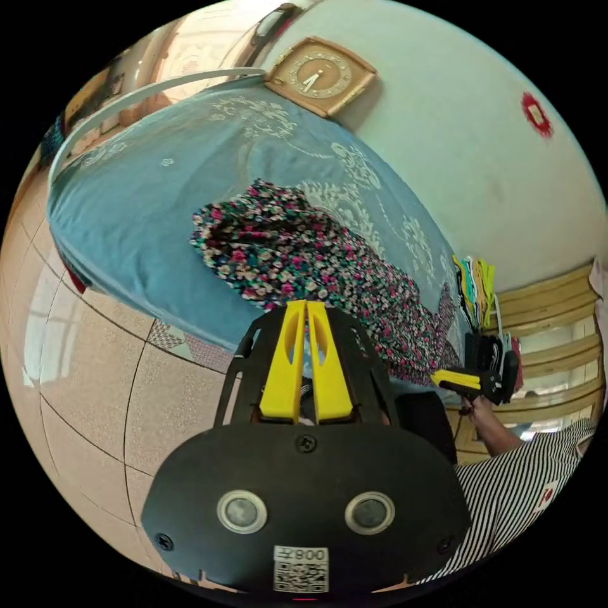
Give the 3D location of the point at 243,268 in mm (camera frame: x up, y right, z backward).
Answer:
(67, -103, -277)

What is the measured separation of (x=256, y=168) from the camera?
0.363 m

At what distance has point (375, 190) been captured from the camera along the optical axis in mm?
630

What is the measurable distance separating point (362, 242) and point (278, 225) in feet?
0.847

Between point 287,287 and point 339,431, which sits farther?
point 287,287

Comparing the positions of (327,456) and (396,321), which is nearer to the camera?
(327,456)

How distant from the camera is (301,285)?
1.062 ft

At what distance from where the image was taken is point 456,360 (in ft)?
2.584

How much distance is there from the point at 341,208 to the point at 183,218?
43.3 centimetres

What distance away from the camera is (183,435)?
0.644 meters

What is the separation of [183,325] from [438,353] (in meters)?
0.883

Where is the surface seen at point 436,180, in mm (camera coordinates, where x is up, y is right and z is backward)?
(850, 857, -794)

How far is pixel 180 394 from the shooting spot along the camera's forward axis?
0.690 m

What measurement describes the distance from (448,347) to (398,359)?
51.5cm

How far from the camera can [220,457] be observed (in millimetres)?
41

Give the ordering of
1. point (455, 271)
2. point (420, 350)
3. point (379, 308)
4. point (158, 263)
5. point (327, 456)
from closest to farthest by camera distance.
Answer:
point (327, 456) < point (158, 263) < point (379, 308) < point (420, 350) < point (455, 271)

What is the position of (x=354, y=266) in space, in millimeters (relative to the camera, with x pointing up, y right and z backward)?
(104, 117, -414)

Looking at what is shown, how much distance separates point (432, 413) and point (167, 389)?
119.2 centimetres

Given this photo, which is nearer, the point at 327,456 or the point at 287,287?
the point at 327,456

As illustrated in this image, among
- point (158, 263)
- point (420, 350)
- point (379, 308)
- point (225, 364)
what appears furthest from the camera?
point (225, 364)

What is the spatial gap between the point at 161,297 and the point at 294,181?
0.435 meters

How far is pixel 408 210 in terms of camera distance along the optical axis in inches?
30.47

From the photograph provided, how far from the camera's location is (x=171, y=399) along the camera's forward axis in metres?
0.661
